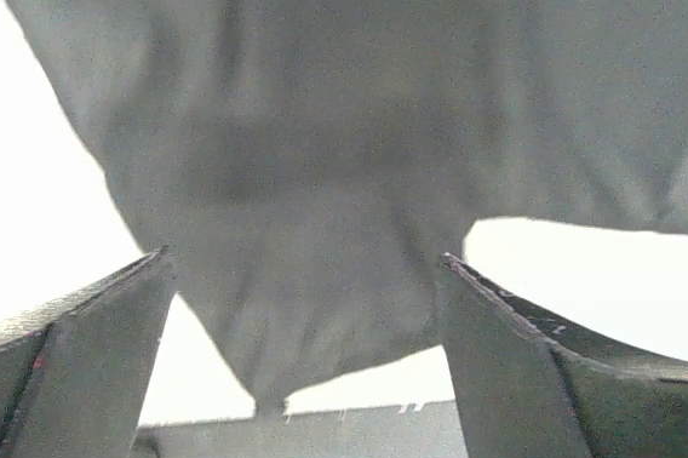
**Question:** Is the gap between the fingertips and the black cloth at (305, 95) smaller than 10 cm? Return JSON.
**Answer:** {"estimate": true}

